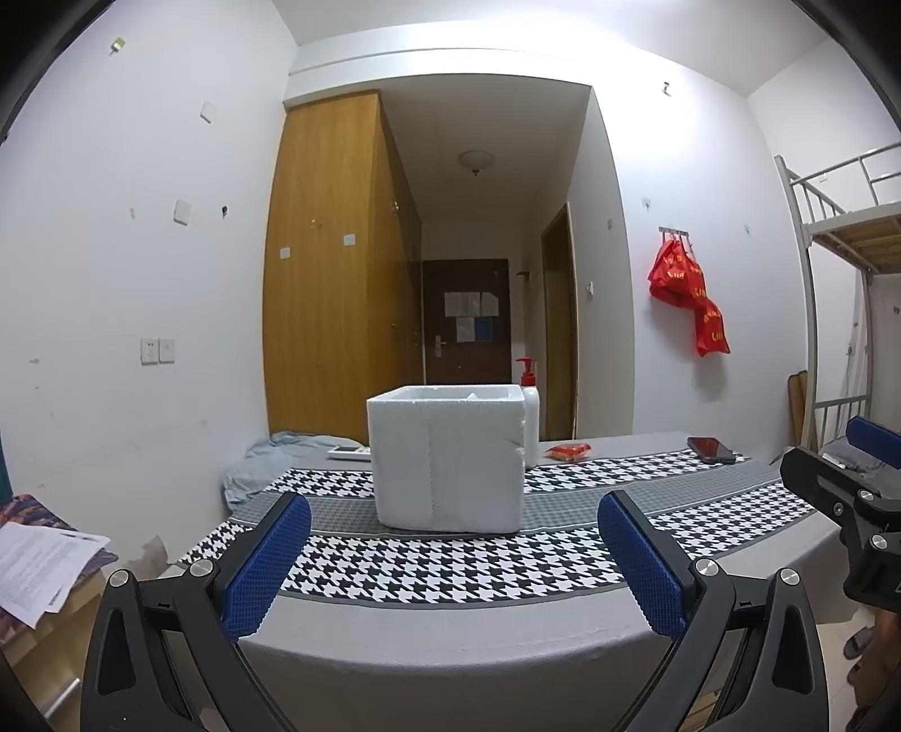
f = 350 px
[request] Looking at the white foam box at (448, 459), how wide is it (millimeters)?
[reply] 176 mm.
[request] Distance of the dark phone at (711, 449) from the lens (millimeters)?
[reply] 565 mm.
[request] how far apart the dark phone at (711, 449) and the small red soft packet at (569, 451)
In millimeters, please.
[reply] 319 mm.
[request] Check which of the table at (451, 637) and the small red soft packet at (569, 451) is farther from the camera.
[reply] The small red soft packet.
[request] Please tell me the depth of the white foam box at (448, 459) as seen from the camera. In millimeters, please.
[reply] 380 mm.
